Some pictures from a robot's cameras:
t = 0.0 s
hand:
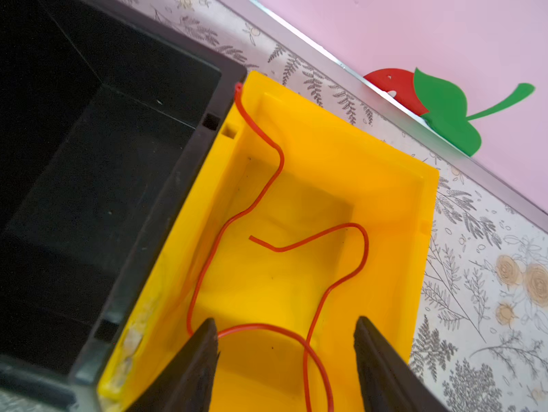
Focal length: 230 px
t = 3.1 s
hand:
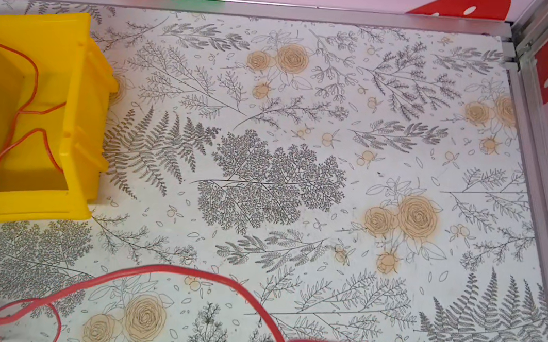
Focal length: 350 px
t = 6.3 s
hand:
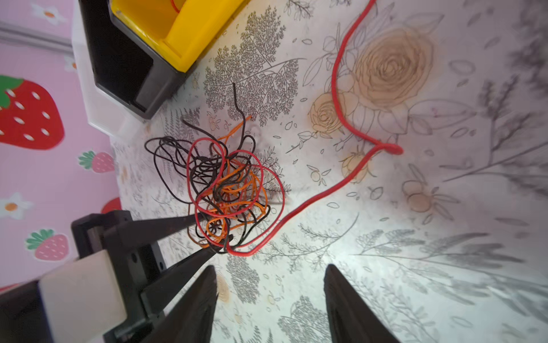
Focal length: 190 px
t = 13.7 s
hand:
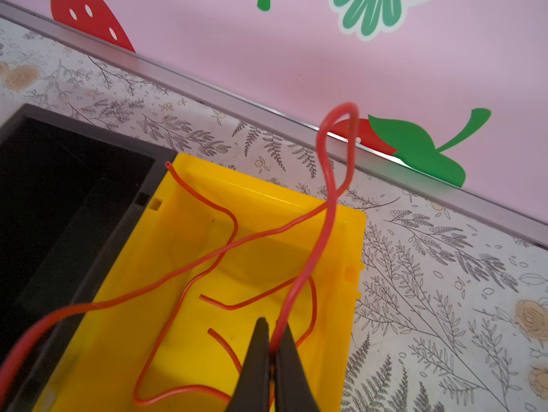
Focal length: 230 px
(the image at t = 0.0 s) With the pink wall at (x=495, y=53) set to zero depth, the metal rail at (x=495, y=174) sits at 8.3cm.
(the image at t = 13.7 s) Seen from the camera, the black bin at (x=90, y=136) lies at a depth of 15.0cm.
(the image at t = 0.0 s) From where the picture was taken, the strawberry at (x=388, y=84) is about 23.8cm away.
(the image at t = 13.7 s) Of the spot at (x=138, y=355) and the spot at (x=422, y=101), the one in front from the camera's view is the spot at (x=138, y=355).
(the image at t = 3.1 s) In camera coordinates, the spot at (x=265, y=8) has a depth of 45.6cm.
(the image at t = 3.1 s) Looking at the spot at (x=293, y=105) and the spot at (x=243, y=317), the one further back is the spot at (x=293, y=105).
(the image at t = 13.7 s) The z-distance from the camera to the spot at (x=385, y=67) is 18.7cm.
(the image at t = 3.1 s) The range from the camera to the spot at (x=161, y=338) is 32.0cm.
